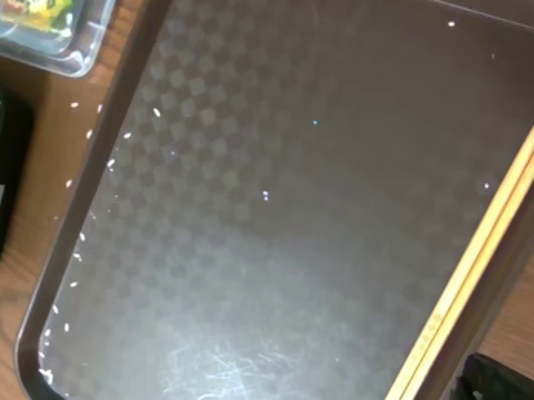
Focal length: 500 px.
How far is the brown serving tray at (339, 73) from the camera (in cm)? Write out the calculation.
Actual span ≈ 30.6 cm
Edges: (93, 145), (500, 300)
Span in the image = √((500 − 93)² + (300 − 145)²) = 436 px
Depth = focal length × actual span ÷ span in the image = 500 × 30.6 ÷ 436 = 35.1 cm
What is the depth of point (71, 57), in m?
0.410
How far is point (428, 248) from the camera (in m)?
0.315
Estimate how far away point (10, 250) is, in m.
0.441
